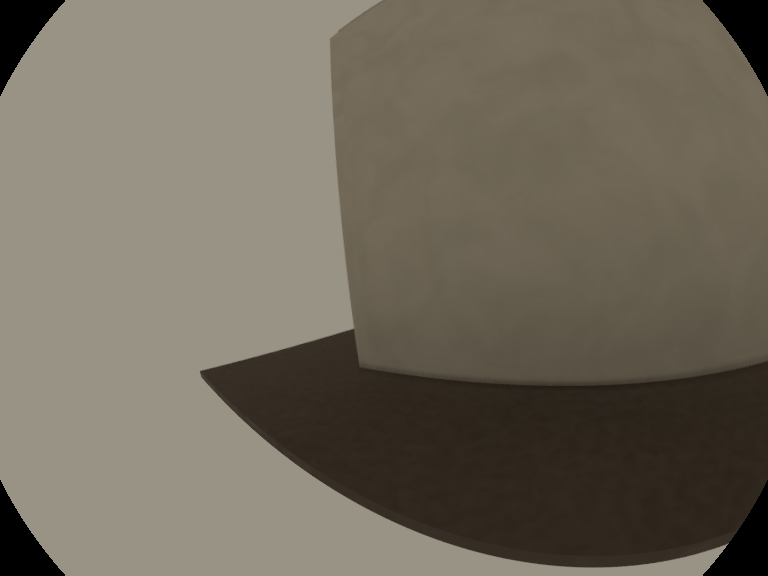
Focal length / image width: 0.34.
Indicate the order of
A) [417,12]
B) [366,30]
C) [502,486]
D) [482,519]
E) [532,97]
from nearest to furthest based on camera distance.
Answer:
1. [482,519]
2. [502,486]
3. [532,97]
4. [417,12]
5. [366,30]

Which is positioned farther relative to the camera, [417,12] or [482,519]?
[417,12]

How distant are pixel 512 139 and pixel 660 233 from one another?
2.294 feet

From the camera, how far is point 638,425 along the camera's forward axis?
1.358ft

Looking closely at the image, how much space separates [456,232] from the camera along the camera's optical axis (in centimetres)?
106.0

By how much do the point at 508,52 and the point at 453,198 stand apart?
81.7 cm

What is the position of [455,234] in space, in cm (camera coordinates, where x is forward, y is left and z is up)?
(106.4, -30.6, 22.9)

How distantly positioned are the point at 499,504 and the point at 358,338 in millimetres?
1187

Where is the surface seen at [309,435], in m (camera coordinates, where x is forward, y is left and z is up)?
(0.775, 0.259, -0.513)

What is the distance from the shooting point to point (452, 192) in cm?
104.7

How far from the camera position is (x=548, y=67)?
2.163ft

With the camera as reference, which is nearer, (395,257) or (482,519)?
(482,519)

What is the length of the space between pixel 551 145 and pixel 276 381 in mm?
1777

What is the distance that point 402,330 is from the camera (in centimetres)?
128.5

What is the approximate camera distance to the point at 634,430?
406 mm

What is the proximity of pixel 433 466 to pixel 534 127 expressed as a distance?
123.4 cm

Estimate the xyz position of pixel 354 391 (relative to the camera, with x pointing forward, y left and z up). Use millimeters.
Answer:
(1147, 139, -487)

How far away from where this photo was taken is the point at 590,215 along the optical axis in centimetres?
70.9

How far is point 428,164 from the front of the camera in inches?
43.22

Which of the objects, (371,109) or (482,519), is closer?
(482,519)

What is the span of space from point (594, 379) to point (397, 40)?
2054mm

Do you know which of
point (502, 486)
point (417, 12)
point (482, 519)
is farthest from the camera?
point (417, 12)

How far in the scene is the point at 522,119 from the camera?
0.80 m
